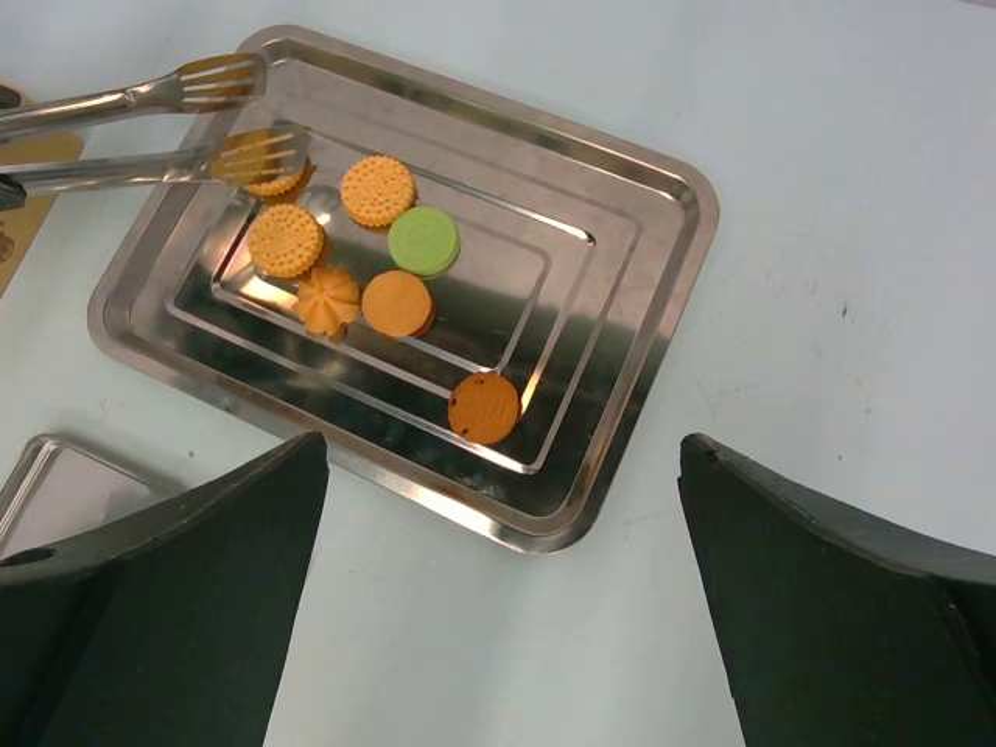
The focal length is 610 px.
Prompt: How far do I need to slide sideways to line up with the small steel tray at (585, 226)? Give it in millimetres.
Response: 53 mm to the right

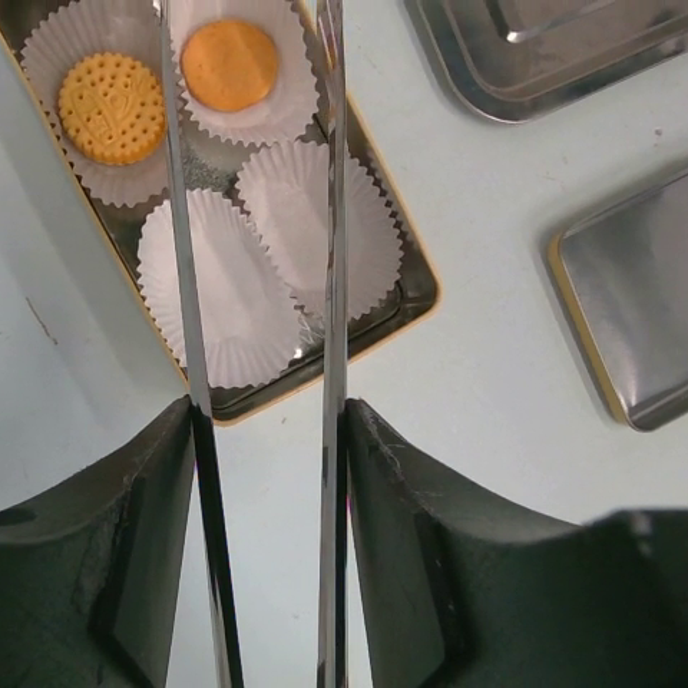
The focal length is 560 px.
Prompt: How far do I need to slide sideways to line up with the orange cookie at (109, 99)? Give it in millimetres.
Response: 71 mm to the left

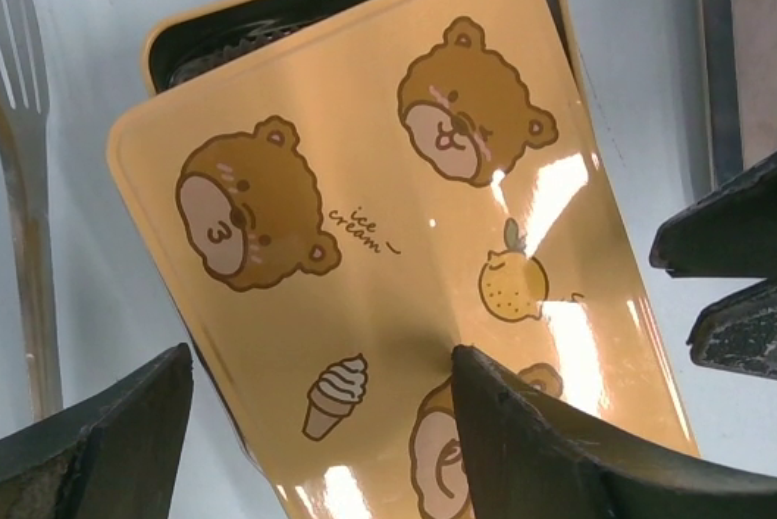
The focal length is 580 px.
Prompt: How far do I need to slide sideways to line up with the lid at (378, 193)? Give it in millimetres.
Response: 15 mm to the right

